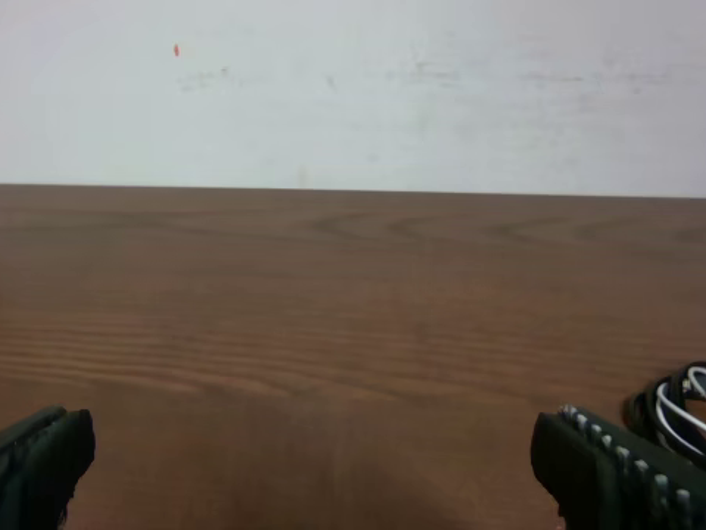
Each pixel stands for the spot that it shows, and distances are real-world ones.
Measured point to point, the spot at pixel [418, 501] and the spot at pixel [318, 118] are 17 inches apart.
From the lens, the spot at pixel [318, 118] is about 23 inches away.
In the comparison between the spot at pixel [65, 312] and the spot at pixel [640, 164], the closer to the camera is the spot at pixel [65, 312].
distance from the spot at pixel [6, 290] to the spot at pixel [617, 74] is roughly 26 inches
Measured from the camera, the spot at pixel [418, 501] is 10 inches away.
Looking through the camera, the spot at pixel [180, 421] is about 12 inches away.
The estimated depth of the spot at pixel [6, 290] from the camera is 16 inches.
